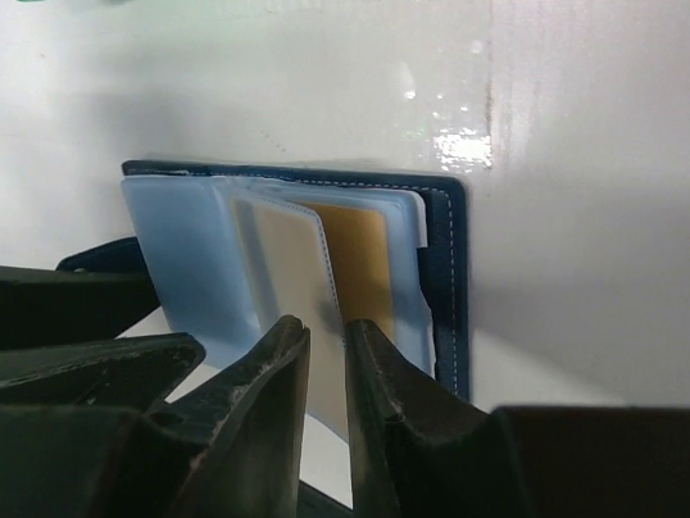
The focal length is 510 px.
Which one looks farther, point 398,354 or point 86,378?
point 86,378

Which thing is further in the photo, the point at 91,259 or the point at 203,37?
the point at 91,259

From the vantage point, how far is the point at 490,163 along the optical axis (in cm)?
12.9

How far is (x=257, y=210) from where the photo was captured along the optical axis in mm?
174

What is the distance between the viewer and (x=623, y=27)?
10.1 centimetres

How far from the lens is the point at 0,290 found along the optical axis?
0.20 metres

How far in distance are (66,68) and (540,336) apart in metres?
0.23

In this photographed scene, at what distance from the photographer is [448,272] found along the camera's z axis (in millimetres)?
143

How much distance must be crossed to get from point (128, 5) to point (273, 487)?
180 mm

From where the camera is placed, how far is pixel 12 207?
0.33 meters

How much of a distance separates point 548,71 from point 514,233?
0.04 m

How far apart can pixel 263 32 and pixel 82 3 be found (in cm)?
9.8

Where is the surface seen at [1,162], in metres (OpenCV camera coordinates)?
(-0.216, -0.061, 0.310)

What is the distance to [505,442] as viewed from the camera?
32 mm

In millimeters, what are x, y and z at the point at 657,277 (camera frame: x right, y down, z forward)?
(72, 4, 117)

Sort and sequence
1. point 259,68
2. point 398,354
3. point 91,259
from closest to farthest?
point 398,354, point 259,68, point 91,259

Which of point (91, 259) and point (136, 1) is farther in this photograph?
point (91, 259)

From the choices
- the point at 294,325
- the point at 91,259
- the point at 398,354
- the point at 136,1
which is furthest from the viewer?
the point at 91,259

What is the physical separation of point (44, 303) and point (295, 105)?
14.6 centimetres

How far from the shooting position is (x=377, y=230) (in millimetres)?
146

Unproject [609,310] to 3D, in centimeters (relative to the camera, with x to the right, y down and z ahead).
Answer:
(6.6, 1.3, 12.6)

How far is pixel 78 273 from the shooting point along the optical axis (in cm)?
22.3

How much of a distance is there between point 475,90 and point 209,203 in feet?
0.35
